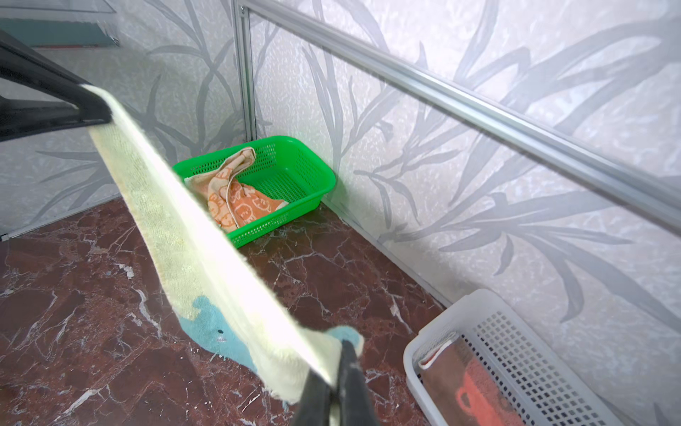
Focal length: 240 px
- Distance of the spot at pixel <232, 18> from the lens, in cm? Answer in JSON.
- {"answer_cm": 65.8}
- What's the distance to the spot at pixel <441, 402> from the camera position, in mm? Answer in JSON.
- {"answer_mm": 426}
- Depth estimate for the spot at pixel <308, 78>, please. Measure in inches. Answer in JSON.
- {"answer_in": 24.2}
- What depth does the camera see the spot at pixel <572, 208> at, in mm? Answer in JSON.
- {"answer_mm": 369}
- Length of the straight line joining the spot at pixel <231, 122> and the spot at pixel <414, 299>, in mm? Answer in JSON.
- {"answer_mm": 771}
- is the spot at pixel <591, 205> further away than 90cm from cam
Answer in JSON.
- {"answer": false}
